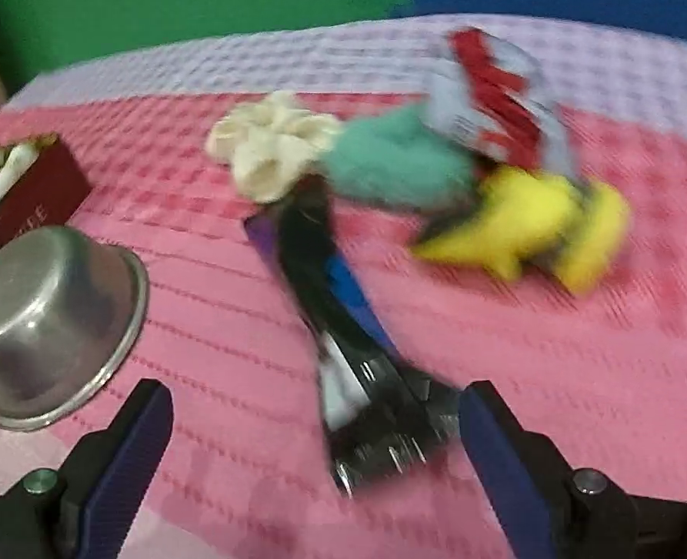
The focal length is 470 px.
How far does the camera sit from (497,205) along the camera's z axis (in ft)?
0.57

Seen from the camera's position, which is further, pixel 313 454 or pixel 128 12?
pixel 128 12

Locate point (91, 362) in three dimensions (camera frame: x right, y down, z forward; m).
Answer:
(-0.115, 0.040, 0.194)

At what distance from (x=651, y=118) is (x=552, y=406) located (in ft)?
0.73

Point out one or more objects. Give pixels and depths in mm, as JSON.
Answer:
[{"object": "red-and-white packet", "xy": [498, 101], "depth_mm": 229}, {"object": "black packet", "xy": [345, 332], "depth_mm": 157}]

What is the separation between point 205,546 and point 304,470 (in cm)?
4.6

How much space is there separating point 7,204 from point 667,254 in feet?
1.24

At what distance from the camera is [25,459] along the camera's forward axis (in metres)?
0.17

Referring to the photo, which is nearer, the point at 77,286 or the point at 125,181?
the point at 77,286

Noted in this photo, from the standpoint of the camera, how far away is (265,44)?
43.5 centimetres

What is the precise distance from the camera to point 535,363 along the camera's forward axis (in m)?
0.17

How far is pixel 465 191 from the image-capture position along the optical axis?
0.22 metres

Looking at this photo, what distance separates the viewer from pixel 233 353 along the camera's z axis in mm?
198

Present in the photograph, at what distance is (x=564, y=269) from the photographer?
17.0cm

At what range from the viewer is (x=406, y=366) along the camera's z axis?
0.15 metres

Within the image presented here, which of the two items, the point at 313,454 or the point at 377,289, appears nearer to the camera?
the point at 313,454

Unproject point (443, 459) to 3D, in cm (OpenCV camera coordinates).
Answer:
(3.4, 6.1, 15.1)

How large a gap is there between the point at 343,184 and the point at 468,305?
90 millimetres
